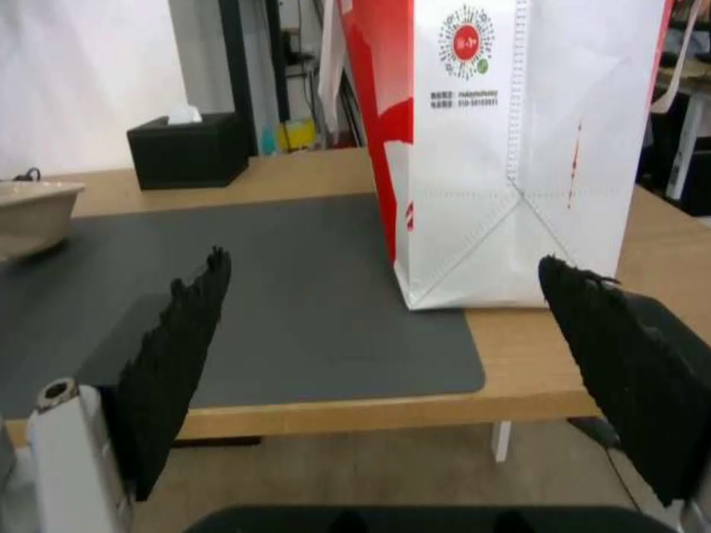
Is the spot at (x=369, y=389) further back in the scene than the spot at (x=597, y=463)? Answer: No.
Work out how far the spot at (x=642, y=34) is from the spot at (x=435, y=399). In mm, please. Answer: Roughly 290 mm.
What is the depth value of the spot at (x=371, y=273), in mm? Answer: Roughly 473 mm.
